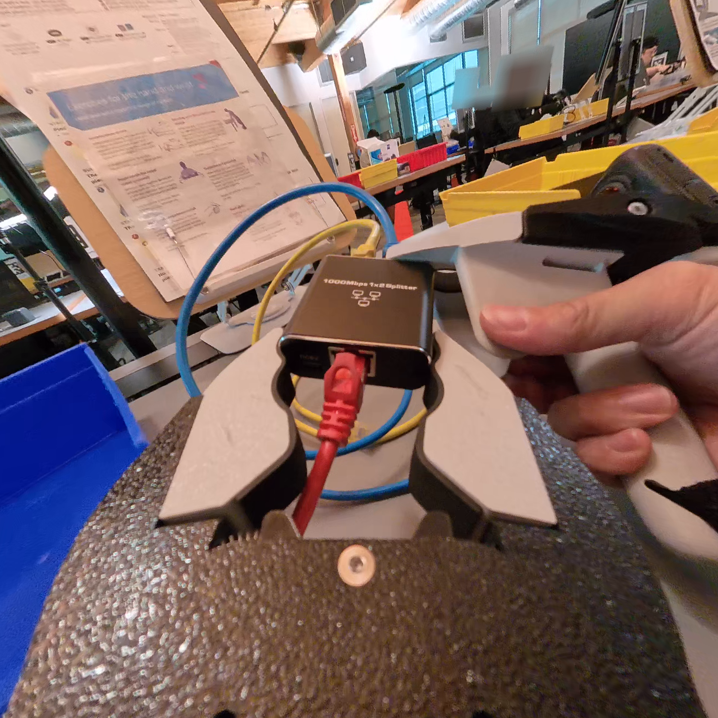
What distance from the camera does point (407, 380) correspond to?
0.359 feet

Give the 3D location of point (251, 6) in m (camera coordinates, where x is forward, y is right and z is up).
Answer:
(4.481, -1.599, 5.238)

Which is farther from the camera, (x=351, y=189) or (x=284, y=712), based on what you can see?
(x=351, y=189)

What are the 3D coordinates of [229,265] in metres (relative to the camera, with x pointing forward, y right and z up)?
(0.385, -0.166, 0.119)

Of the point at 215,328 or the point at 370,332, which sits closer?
the point at 370,332

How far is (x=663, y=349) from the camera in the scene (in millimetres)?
104

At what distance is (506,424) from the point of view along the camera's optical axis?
0.08 meters

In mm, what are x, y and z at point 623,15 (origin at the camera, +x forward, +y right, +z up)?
(1588, 1395, 1813)

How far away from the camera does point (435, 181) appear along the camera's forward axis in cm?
204.8

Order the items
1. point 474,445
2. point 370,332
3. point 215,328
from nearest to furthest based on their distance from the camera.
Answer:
1. point 474,445
2. point 370,332
3. point 215,328

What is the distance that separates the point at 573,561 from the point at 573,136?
3674 mm

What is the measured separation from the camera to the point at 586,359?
0.423ft

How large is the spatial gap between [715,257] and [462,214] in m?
0.43

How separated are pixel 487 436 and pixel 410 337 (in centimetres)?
4.1

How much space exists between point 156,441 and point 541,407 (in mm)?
161

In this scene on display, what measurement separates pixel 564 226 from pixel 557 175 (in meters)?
0.56

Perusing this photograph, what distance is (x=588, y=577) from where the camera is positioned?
51 millimetres

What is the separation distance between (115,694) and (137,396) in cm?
48.1

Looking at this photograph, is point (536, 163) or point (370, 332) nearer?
point (370, 332)

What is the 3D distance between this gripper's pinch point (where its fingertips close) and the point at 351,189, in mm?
100

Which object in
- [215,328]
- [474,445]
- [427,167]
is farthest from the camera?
[427,167]

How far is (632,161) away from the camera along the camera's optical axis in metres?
0.16

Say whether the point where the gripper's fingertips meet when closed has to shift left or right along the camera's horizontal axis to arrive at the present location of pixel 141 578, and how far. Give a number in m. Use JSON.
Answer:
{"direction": "left", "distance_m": 0.036}

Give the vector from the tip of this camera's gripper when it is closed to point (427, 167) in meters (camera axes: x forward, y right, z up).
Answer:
(1.817, 0.447, 1.234)

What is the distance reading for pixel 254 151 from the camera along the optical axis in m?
0.43

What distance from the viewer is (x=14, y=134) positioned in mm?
4438

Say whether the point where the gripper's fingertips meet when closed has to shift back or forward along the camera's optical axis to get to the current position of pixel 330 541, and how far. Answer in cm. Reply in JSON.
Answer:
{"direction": "back", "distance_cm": 9.1}
